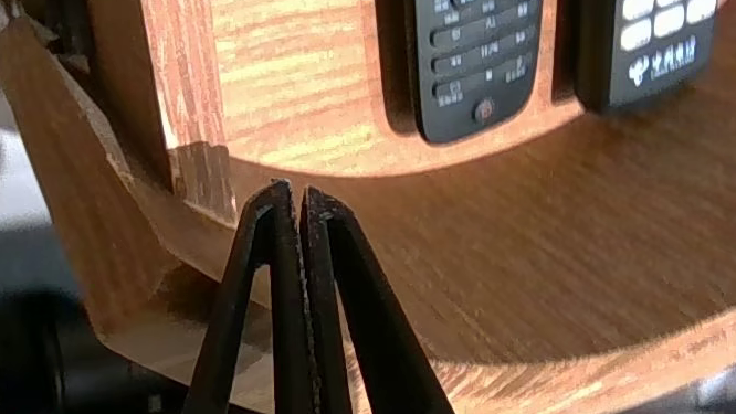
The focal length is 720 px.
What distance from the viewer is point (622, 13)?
0.799 ft

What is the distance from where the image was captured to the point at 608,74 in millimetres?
246

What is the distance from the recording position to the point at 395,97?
0.232 metres

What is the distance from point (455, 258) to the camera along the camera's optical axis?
0.688ft

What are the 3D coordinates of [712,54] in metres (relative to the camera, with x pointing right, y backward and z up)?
(0.120, -0.282, 0.054)

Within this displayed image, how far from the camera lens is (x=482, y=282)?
203 millimetres

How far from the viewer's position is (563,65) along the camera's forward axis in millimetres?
265

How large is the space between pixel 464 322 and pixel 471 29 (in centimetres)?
8.8

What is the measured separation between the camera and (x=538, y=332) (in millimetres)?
188

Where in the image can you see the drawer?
(633,288)

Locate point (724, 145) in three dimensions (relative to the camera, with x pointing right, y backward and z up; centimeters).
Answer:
(11.3, -25.6, 2.0)

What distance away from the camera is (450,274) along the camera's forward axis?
203mm
